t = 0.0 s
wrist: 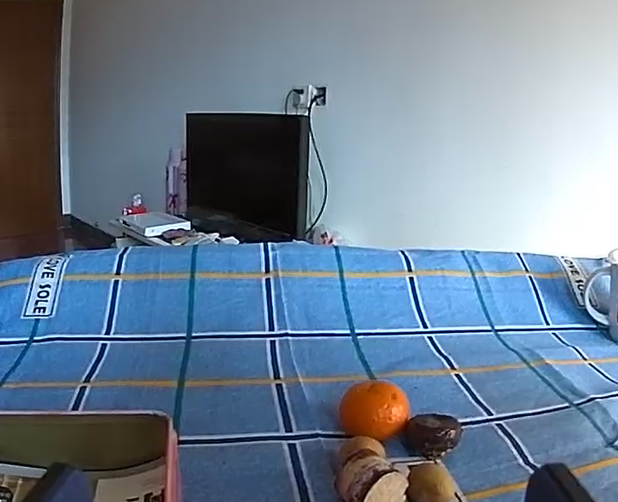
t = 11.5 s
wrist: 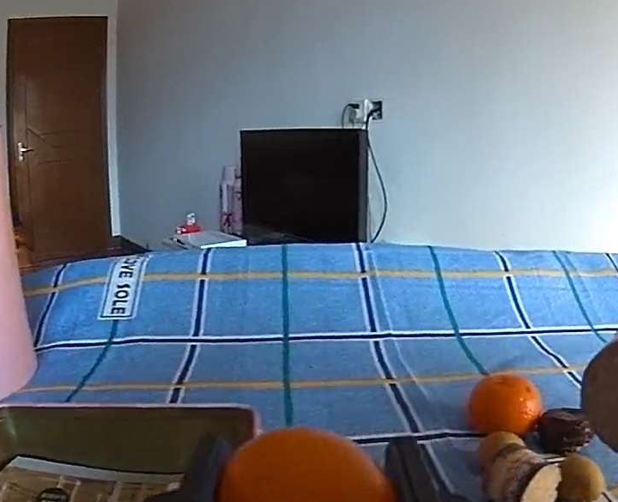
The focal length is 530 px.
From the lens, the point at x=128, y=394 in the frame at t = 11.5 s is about 35 centimeters away.
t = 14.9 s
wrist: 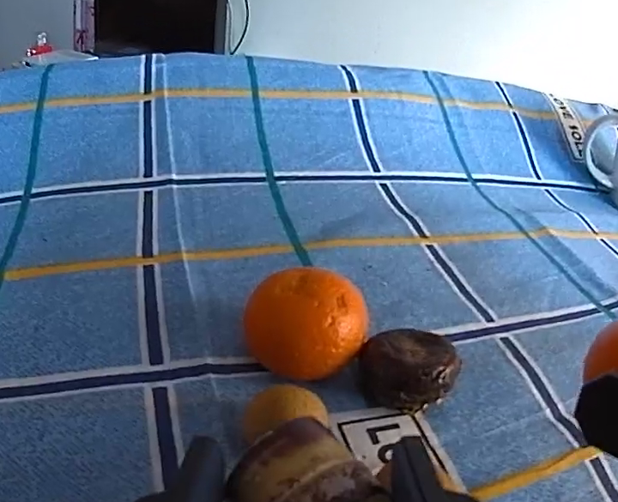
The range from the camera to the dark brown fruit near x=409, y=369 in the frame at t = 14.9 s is 18 centimeters.
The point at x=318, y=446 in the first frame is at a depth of 32 centimeters.
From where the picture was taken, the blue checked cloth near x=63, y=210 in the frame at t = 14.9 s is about 28 centimeters away.
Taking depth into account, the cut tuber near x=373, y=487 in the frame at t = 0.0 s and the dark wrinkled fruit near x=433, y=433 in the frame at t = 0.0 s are 8 centimeters apart.
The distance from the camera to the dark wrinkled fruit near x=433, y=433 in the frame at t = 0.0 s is 31 centimeters.
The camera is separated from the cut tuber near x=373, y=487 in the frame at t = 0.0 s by 25 centimeters.
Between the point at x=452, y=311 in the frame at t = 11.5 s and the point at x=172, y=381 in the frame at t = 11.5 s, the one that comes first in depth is the point at x=172, y=381 in the frame at t = 11.5 s.
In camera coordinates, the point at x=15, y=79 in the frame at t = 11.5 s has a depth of 362 centimeters.
